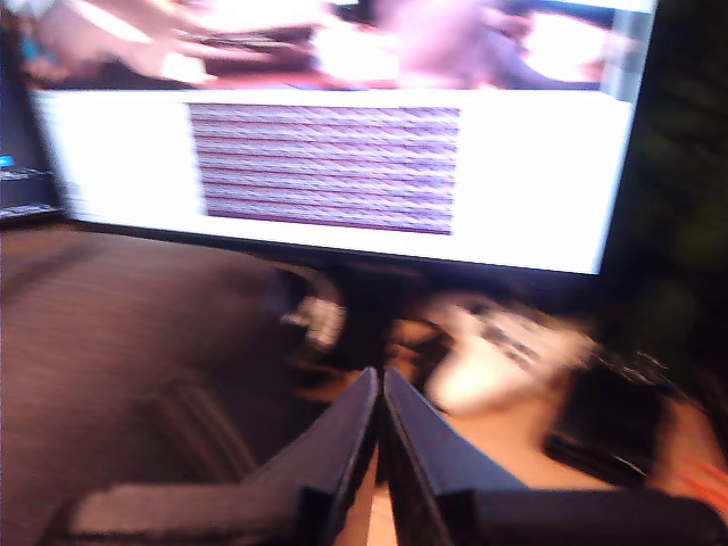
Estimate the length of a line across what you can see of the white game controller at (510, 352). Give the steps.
True span ≈ 13.5 cm
Opposite edges: (448, 353), (590, 351)
Span in the image = √((590 - 448)² + (353 - 351)²) = 142 px
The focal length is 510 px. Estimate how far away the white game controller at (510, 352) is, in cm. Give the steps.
Distance from the camera = focal length × true span / span in the image = 510 × 13.5 / 142 = 48.5 cm
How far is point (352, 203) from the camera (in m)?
0.46
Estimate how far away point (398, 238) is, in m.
0.47
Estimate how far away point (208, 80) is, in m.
0.45
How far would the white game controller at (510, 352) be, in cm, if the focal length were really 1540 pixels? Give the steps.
Distance from the camera = focal length × true span / span in the image = 1540 × 13.5 / 142 = 146.4 cm
